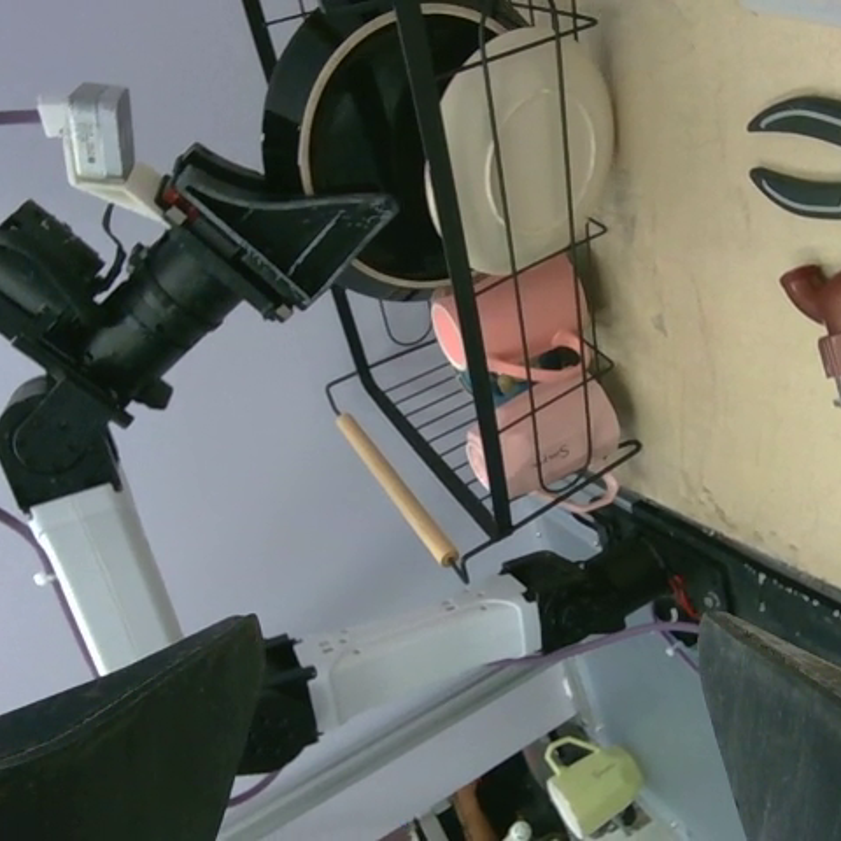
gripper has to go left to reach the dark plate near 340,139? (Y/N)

Y

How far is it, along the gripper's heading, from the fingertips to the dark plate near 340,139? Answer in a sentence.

The dark plate near 340,139 is 0.362 m ahead.

